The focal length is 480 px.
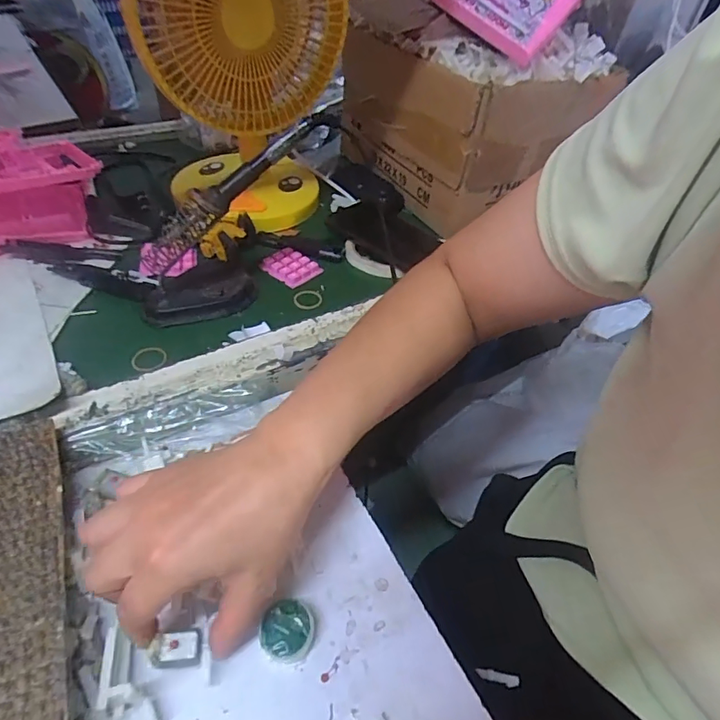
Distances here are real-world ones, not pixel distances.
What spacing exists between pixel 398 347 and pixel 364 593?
0.168 m

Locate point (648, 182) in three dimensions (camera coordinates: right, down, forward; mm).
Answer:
(135, -83, 225)

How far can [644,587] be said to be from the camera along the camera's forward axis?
23.4 cm

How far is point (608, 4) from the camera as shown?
0.873 metres

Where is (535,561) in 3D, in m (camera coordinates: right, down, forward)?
(0.134, 0.154, 0.368)

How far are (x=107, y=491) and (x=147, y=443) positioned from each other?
47 mm

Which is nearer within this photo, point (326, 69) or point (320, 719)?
point (320, 719)

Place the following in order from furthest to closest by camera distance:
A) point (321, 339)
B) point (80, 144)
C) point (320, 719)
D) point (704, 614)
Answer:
point (80, 144)
point (321, 339)
point (320, 719)
point (704, 614)

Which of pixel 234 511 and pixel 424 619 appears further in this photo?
pixel 424 619

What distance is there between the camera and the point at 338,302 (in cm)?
52.2

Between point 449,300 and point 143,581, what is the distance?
0.261m

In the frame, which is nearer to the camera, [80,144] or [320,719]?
[320,719]

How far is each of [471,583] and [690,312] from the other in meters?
0.274

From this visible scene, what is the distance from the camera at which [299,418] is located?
0.926ft

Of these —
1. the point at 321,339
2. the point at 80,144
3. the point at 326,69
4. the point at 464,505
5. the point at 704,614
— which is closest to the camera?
the point at 704,614

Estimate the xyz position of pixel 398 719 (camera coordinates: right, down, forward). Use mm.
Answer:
(22, 206, 273)

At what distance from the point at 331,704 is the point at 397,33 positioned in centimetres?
62.7

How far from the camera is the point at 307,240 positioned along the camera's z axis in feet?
1.952

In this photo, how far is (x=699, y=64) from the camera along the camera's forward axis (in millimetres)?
195

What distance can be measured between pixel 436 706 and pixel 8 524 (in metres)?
0.280

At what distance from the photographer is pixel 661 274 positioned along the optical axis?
232 mm

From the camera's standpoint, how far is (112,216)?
59.9 cm

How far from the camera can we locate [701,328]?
8.33 inches
